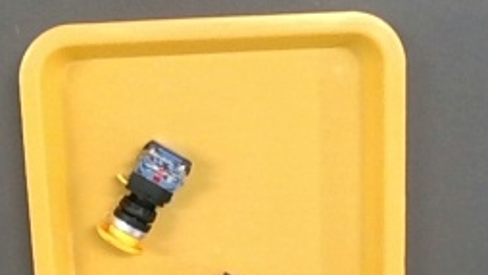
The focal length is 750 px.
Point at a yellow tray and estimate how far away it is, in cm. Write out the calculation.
Position in the image: (285, 106)
Endpoints: (33, 252), (403, 236)
Apparent size = √((403 - 33)² + (252 - 236)²) = 370 px
Physical size ≈ 26.5 cm
Depth = focal length · physical size / apparent size = 750 · 26.5 / 370 = 53.7 cm
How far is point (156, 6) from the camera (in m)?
0.530
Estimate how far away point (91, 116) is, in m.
0.542
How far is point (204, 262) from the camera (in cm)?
56.1
